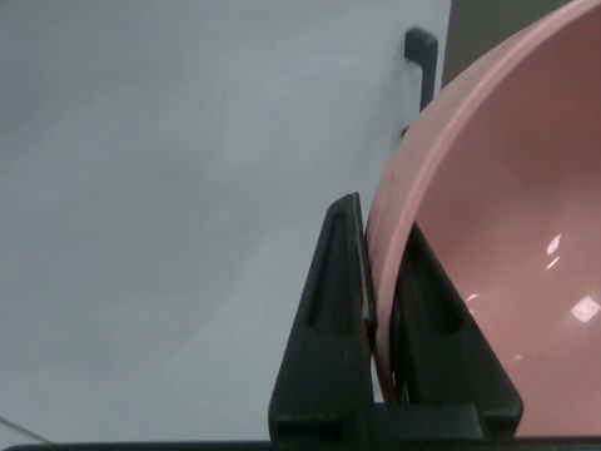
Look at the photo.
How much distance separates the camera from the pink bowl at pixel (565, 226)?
13.9 centimeters
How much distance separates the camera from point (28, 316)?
25.3 centimeters
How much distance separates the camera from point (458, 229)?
13.3 centimeters
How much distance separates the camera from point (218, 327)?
36.6 centimeters
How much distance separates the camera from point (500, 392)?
6.3 centimeters
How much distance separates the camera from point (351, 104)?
29.4 centimeters
